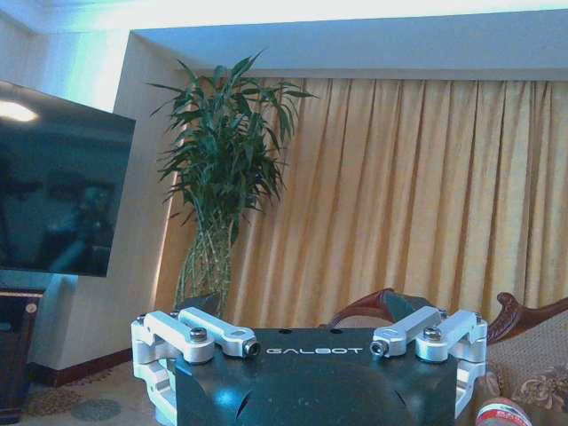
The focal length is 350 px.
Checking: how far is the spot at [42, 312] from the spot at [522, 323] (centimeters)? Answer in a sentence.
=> Measured point to point, the spot at [42, 312] and the spot at [522, 323] are 269 cm apart.
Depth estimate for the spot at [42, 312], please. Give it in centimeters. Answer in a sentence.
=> The z-distance from the camera to the spot at [42, 312] is 214 cm.
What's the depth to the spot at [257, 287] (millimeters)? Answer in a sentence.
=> In camera coordinates, the spot at [257, 287] has a depth of 2620 mm.
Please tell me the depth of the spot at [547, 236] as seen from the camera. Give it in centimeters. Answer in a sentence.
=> The spot at [547, 236] appears at a camera distance of 216 cm.
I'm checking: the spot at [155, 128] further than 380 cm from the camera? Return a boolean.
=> false
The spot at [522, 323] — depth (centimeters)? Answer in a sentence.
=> From the lens, the spot at [522, 323] is about 168 cm away.
